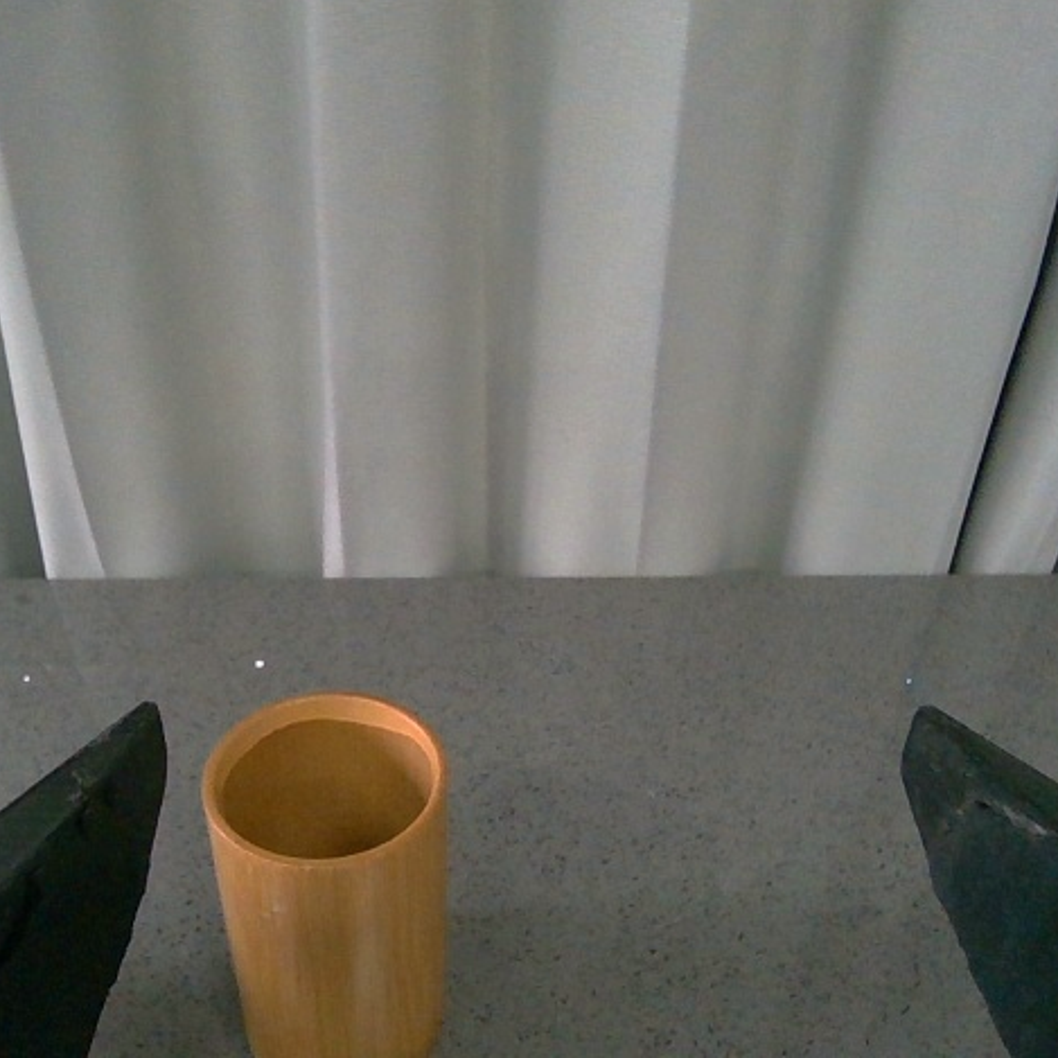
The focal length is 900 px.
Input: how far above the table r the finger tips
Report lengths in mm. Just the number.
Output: 285
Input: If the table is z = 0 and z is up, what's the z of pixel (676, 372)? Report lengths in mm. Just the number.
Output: 159
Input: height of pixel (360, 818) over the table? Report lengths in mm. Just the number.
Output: 77
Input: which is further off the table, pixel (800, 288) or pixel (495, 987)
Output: pixel (800, 288)
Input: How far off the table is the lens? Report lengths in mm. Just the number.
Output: 354
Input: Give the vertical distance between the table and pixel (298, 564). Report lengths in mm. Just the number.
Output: 0
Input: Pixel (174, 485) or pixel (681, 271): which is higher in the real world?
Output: pixel (681, 271)
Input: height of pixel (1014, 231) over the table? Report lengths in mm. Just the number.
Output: 244
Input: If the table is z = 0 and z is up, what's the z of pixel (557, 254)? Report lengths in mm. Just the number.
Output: 231
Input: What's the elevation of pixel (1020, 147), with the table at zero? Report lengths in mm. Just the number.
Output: 292
